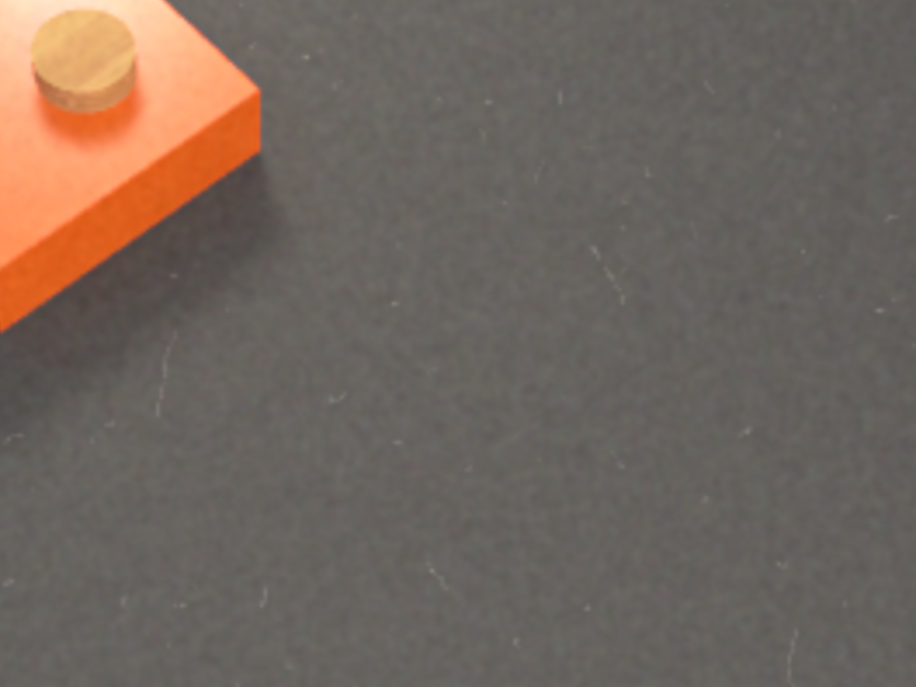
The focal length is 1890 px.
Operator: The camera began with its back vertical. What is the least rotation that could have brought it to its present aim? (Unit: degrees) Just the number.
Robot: 59
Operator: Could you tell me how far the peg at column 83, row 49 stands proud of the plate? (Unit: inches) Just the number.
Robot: 0.4
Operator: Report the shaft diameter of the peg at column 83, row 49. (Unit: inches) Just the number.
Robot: 1.1
